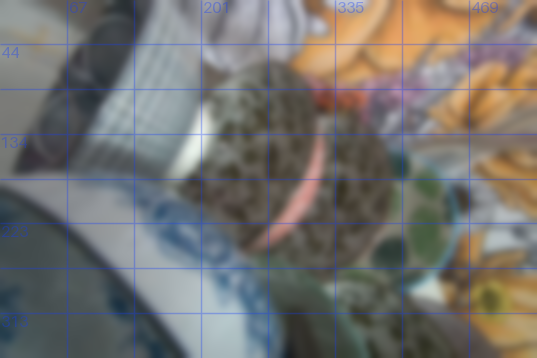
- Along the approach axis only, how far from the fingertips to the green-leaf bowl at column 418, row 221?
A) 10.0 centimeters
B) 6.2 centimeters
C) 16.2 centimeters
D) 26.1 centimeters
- C
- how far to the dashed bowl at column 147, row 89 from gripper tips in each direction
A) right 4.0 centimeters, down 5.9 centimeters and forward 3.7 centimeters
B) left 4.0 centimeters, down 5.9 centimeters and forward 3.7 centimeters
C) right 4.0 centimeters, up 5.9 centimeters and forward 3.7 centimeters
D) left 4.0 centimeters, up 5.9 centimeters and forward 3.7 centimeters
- D
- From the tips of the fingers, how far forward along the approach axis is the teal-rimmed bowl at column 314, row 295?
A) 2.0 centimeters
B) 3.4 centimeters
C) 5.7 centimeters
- A
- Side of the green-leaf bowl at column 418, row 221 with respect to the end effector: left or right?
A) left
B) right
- B
